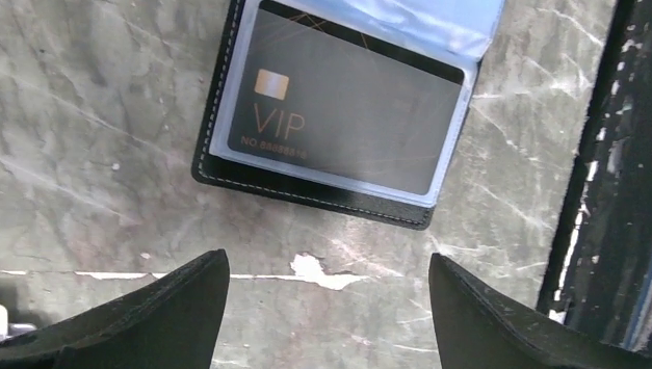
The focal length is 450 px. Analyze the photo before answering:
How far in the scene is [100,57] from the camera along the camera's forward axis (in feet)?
0.526

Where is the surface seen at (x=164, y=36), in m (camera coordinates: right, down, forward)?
(-0.057, -0.052, 0.163)

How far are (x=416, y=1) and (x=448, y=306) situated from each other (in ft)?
0.375

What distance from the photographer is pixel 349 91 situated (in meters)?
0.173

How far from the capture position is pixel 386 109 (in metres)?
0.178

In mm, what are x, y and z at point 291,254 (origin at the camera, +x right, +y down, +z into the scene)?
(-15, 30, 193)

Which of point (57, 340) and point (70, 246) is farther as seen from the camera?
point (70, 246)

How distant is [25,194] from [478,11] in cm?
18.2

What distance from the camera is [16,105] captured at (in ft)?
0.516

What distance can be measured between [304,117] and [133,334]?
0.106 metres

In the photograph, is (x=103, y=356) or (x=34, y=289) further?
(x=34, y=289)

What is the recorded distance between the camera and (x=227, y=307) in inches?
7.53

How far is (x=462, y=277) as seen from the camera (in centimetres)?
11.5

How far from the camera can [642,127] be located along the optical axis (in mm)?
221

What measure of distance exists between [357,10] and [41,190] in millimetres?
131

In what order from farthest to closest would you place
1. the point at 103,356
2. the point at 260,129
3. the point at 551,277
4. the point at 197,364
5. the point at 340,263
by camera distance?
1. the point at 551,277
2. the point at 340,263
3. the point at 260,129
4. the point at 197,364
5. the point at 103,356

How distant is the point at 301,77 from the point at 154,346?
10.7 centimetres

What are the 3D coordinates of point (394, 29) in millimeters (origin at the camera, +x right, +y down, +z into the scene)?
(26, -58, 172)

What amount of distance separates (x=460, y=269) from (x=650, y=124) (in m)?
0.172

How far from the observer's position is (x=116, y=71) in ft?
0.533

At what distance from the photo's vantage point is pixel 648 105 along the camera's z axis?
0.219 metres

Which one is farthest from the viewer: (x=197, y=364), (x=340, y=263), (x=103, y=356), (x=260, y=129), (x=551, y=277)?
(x=551, y=277)
